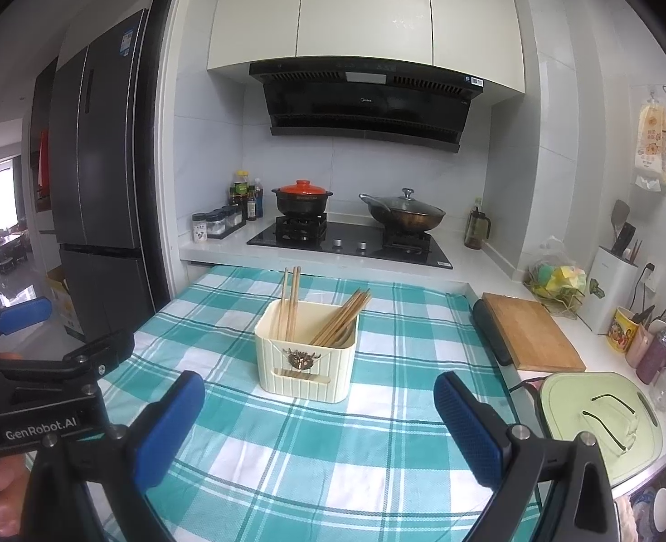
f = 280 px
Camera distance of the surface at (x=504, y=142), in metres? That's 0.956 metres.
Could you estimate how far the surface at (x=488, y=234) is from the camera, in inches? That's 45.0 inches.
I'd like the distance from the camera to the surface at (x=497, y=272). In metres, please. It's about 0.930 metres away.
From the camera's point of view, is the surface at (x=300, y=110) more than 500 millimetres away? Yes
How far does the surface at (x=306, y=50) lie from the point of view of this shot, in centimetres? Depth: 77.9 centimetres.
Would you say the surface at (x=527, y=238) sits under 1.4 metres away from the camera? Yes
